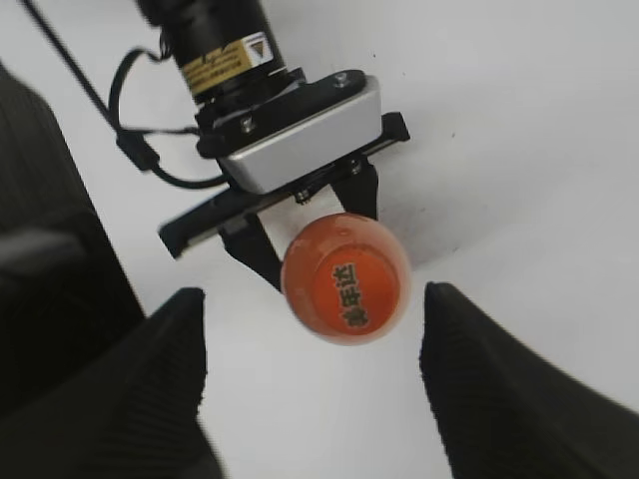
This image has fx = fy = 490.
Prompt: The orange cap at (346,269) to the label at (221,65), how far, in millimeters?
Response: 143

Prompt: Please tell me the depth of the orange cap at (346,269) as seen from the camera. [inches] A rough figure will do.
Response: 7

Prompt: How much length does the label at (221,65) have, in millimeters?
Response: 48

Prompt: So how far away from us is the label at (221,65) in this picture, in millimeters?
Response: 252

